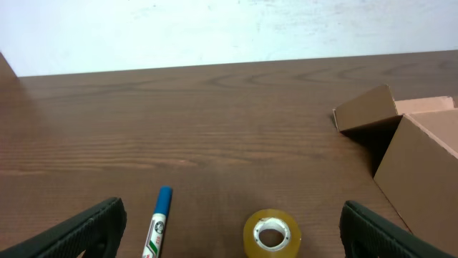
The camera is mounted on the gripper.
how far to strafe and how far to raise or lower to aim at the tape
Reply in plain English.
Answer: 40 mm right and 115 mm down.
Shift the hand to face the blue marker: how much over and up or down? Reply in plain English.
Answer: Jog 76 mm left and 124 mm down.
What's the remaining forward stroke to the tape? Reply in plain English.
Answer: Close to 103 mm.
How far should I advance the hand so its fingertips are level with the blue marker? Reply in plain English.
Answer: Something like 120 mm.
